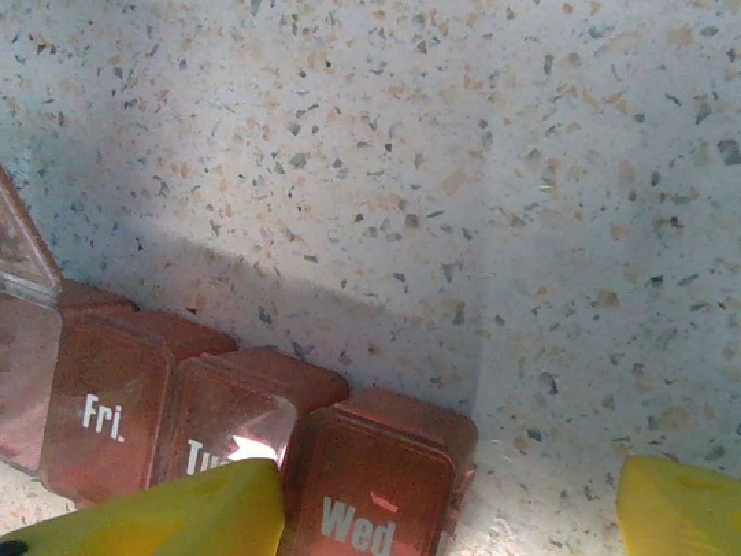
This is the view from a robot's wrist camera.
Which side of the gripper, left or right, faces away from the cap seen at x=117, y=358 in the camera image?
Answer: right
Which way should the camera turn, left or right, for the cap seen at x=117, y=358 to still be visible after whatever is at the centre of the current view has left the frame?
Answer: left
